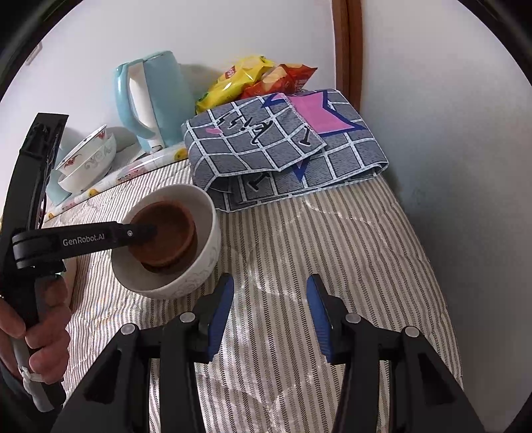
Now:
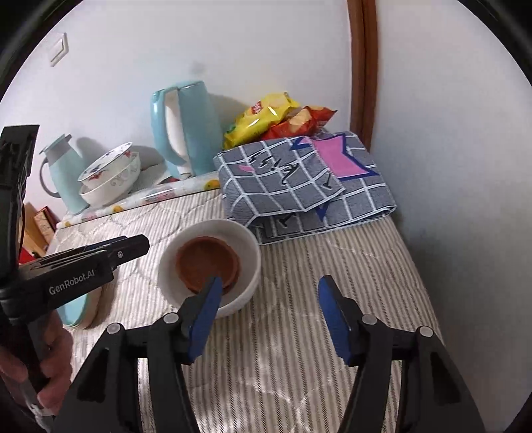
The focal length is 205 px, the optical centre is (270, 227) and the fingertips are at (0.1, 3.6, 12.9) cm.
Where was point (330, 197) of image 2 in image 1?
[309, 154]
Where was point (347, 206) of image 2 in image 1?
[329, 163]
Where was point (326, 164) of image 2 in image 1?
[303, 119]
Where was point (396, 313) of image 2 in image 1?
[394, 289]
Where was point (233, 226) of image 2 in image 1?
[191, 190]
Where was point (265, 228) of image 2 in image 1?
[234, 193]
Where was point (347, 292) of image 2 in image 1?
[332, 265]
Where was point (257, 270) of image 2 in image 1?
[216, 235]
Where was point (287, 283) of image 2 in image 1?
[257, 255]
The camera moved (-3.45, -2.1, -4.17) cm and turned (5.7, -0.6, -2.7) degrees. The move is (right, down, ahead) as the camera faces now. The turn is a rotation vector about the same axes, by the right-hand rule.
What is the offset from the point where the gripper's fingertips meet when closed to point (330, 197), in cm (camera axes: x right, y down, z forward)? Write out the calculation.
In image 1: (309, 154)
Lens distortion: too large to triangulate
Depth ≈ 29.5 cm
Right of the camera ≈ 9.0 cm
Down from the camera ≈ -4.4 cm
From the fingertips = (right, down, depth) − fingertips = (9.0, -4.4, 29.5) − (0.1, 3.6, 12.9) = (8.9, -8.0, 16.6) cm
Between the fingers? no
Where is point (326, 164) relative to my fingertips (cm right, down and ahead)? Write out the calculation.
In image 1: (303, 119)
Lens distortion: too large to triangulate
Depth ≈ 31.3 cm
Right of the camera ≈ 9.0 cm
Down from the camera ≈ -10.1 cm
From the fingertips = (right, down, depth) − fingertips = (9.0, -10.1, 31.3) − (0.1, 3.6, 12.9) = (8.9, -13.7, 18.4) cm
Between the fingers? no
